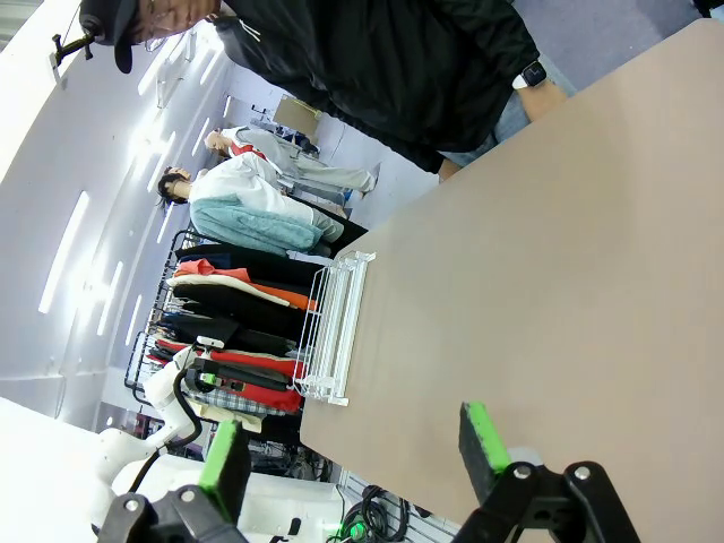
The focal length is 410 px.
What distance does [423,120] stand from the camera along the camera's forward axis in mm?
615

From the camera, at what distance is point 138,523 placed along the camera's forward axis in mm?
82

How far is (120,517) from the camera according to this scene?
0.081 meters

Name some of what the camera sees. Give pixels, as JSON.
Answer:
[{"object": "dispenser", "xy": [334, 328]}]

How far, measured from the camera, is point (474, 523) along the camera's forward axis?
0.082 metres
